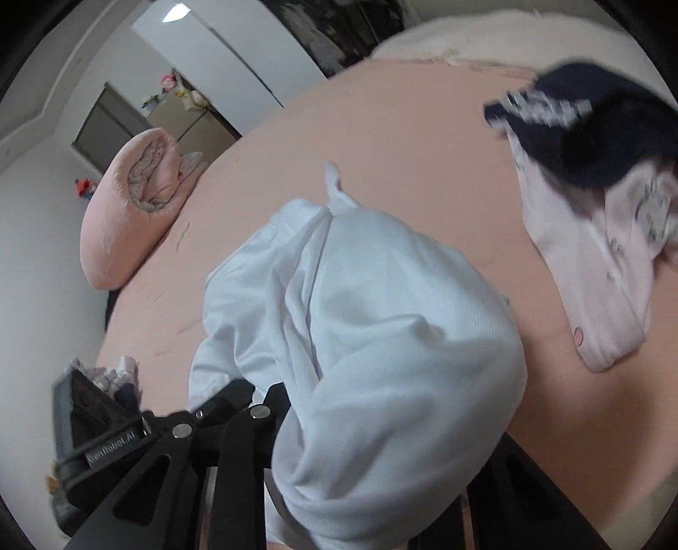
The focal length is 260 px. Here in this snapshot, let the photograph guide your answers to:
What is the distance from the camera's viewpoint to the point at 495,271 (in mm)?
143

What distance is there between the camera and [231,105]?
158.4cm

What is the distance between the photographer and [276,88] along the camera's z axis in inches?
61.73

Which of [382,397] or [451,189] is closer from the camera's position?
[382,397]

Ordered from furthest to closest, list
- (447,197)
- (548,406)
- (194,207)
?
(194,207)
(447,197)
(548,406)

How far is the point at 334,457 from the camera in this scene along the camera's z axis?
0.062 meters

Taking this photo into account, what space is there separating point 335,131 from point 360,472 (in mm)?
518

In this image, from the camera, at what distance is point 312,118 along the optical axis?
0.612m

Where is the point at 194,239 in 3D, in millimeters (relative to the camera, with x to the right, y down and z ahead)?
(-340, -136, 540)

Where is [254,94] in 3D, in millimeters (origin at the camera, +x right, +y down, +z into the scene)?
(-686, -1634, 1569)

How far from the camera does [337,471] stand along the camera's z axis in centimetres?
6.1

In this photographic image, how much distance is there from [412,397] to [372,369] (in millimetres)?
14

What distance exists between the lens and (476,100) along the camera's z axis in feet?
0.862

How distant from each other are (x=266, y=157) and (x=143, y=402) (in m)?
0.611

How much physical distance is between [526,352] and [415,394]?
0.292 feet

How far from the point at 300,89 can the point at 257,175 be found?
1.795m

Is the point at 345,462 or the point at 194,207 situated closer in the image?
the point at 345,462

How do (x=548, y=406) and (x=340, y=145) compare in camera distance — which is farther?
(x=340, y=145)

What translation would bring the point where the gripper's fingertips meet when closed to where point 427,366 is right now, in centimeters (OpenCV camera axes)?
(2.3, -1.8, -6.2)

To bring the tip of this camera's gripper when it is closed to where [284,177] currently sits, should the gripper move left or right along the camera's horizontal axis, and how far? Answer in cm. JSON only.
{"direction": "left", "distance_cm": 9.5}

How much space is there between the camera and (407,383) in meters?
0.067

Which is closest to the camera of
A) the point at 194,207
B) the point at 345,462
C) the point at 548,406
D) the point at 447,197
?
the point at 345,462

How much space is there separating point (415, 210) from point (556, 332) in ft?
0.488

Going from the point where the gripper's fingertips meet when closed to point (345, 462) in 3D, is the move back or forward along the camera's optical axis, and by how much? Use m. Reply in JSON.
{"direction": "back", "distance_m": 0.068}

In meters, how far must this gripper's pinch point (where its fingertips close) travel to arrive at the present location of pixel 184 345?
0.272

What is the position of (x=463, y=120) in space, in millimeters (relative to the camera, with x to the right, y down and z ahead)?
(157, -223, 248)

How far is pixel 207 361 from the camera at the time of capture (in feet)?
0.510
